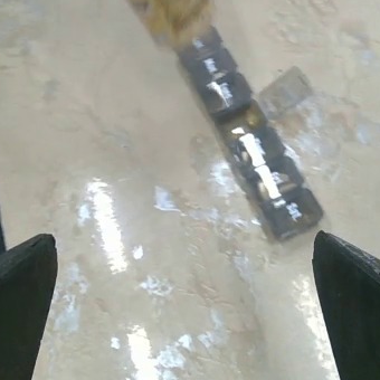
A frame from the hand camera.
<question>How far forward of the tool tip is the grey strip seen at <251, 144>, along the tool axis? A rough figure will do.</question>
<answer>Close to 0.17 m.</answer>
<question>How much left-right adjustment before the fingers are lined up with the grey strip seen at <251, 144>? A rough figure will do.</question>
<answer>0.05 m right or so.</answer>
